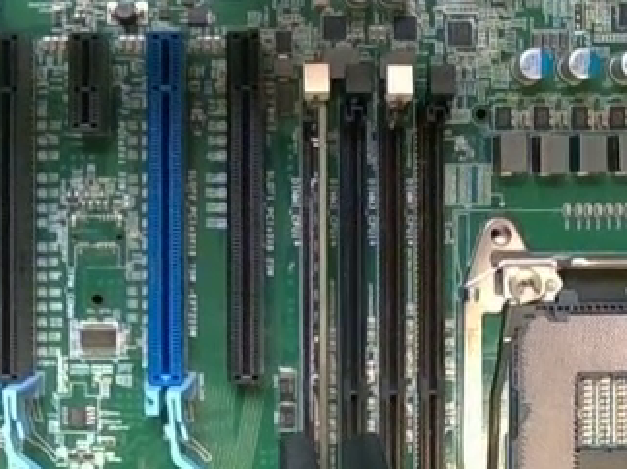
1. Along the viewing direction, how far away is the open CPU socket at (604, 404)?
~0.211m
2. How far does the ram at (323, 318) lie from the point of view of this shot?
~0.201m
3. Camera distance of point (554, 468)?
~0.211m
4. Camera distance of point (90, 136)?
~0.200m
5. how far away is point (476, 121) from the camera in this shot
~0.205m
6. What's the range from the camera to point (464, 82)?
~0.204m
7. How far from the camera would you say point (558, 305) is?
~0.208m
8. From this vantage point, how far off is point (307, 202)?
~0.203m
